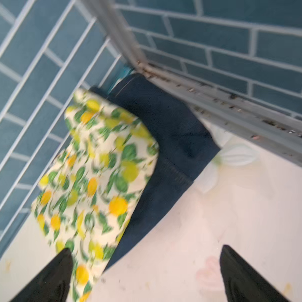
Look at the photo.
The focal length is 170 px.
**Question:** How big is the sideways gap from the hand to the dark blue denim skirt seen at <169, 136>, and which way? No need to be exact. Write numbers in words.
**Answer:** Right by thirty-seven millimetres

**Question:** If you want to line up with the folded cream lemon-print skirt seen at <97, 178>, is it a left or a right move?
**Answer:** Left

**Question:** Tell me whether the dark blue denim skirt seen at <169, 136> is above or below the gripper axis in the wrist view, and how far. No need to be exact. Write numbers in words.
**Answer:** Up by six millimetres

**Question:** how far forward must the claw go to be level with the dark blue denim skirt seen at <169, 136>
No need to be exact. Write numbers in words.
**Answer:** One hundred fifty-six millimetres

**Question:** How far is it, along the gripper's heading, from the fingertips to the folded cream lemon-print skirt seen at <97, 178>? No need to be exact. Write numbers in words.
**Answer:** One hundred thirty-two millimetres

